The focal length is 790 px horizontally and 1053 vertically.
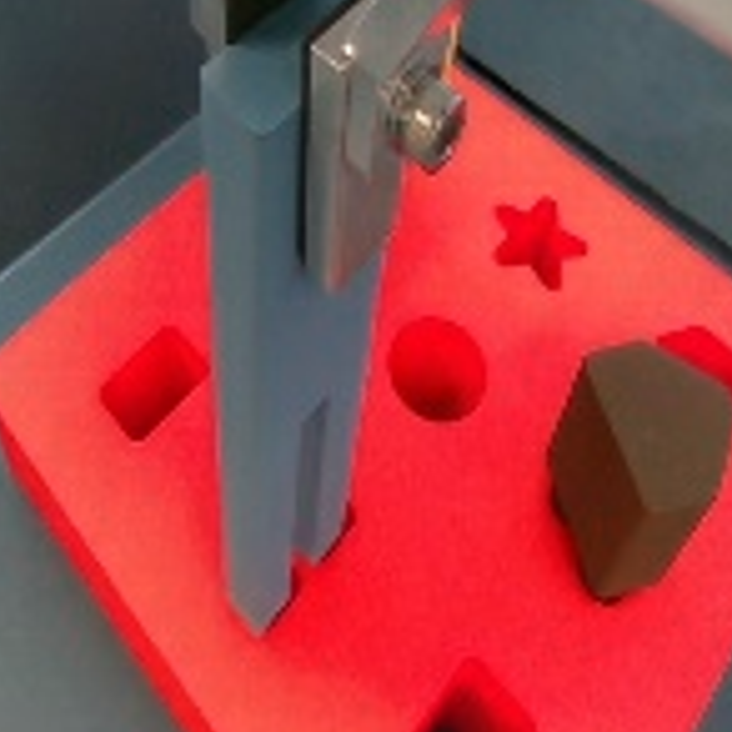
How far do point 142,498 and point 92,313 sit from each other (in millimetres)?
64

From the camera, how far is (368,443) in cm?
27.0

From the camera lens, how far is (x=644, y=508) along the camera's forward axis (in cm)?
21.3

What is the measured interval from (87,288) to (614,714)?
209mm

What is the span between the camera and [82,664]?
0.275 meters

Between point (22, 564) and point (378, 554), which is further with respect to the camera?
point (22, 564)

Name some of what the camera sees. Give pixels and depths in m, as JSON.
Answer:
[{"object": "star", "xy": [543, 243], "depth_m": 0.335}, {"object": "circle", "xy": [428, 363], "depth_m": 0.312}]

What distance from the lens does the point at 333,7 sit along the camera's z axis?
0.135 meters

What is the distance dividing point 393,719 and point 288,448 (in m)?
0.080

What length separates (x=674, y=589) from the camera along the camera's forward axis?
258 mm

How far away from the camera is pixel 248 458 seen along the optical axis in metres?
0.179

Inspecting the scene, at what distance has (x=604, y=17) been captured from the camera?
41.0 cm

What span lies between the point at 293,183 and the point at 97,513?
0.480ft

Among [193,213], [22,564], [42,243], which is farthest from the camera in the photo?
[42,243]

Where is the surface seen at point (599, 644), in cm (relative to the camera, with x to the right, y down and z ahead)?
(6.9, 6.3, 24.7)

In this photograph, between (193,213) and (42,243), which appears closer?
(193,213)

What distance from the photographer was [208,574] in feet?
0.796

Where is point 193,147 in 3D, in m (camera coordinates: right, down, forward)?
(-0.090, -0.085, 0.398)
